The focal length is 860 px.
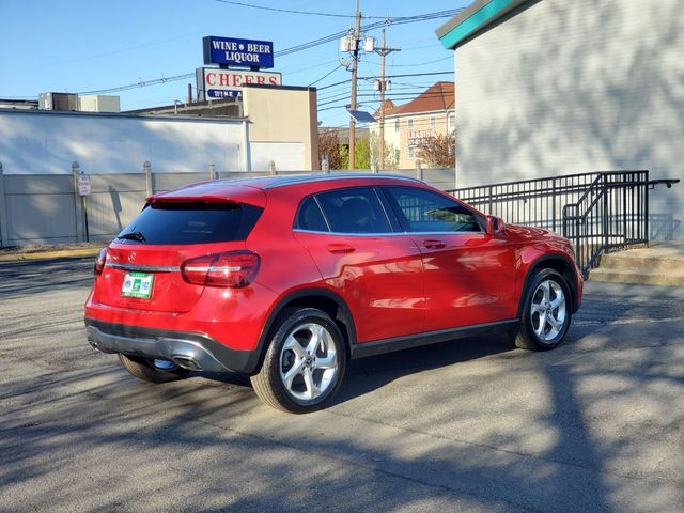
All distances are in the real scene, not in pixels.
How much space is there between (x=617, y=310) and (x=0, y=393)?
273 inches

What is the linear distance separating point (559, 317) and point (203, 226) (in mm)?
3837

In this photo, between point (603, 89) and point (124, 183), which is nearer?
point (603, 89)

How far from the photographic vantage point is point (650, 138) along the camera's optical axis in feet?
51.9

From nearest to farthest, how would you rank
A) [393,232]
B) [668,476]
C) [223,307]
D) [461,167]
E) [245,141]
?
1. [668,476]
2. [223,307]
3. [393,232]
4. [461,167]
5. [245,141]

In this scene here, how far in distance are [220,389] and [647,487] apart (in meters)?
3.56

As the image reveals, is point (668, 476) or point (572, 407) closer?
point (668, 476)

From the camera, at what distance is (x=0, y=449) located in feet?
18.5

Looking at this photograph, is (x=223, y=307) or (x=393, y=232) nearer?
(x=223, y=307)

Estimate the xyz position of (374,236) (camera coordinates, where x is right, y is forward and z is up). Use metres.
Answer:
(0.26, 6.75, 0.15)

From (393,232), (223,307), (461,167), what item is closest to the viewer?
(223,307)

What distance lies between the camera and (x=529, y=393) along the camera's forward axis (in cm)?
664

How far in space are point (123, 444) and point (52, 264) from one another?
1576 cm

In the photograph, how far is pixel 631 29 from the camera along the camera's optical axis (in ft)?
52.2

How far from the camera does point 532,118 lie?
1786 cm

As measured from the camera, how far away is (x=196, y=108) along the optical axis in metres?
47.2

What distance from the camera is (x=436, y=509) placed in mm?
4480

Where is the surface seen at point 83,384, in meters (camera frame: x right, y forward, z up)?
(-2.20, 7.33, -1.09)

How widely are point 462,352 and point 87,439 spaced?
3792 mm

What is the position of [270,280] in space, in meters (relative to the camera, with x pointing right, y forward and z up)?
(-0.49, 5.96, -0.17)

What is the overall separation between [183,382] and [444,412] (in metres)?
2.38

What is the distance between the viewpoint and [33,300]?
42.3 feet

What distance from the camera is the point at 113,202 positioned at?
88.4 feet
